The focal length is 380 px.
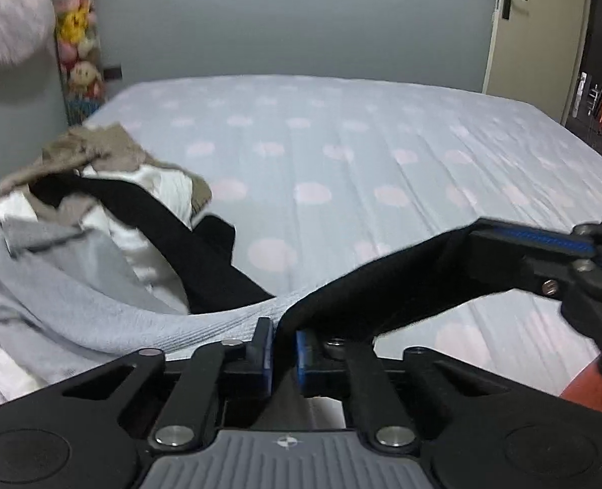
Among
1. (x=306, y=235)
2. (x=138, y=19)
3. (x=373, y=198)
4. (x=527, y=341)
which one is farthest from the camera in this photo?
(x=138, y=19)

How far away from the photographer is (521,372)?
0.374 meters

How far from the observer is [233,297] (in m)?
0.424

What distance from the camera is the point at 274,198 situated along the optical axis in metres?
0.619

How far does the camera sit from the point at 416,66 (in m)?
1.793

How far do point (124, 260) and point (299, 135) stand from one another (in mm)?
529

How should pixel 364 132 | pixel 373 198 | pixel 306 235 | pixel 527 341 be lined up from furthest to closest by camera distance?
pixel 364 132 > pixel 373 198 > pixel 306 235 > pixel 527 341

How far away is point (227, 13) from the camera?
1.593 metres

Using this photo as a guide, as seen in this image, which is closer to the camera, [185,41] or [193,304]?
[193,304]

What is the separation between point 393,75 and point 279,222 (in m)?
1.611

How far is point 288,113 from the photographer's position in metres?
0.934

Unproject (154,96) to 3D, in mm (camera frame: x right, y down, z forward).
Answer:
(-451, -459, 1048)

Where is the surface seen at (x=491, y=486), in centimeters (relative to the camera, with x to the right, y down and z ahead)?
(3.0, 3.8, 4.5)

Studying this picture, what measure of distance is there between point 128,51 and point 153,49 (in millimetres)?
143

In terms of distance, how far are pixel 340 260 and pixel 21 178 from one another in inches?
19.42

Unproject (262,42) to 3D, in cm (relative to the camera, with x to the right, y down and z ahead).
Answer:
(-18.6, -100.7, 169.4)

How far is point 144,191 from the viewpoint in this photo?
480 mm

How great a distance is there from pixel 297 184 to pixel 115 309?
0.401m

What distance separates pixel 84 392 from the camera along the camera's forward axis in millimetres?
71

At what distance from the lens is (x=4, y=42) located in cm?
95.1

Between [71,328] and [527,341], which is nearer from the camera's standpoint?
[71,328]

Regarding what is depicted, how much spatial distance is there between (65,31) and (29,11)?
328mm

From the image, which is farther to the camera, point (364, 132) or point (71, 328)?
point (364, 132)
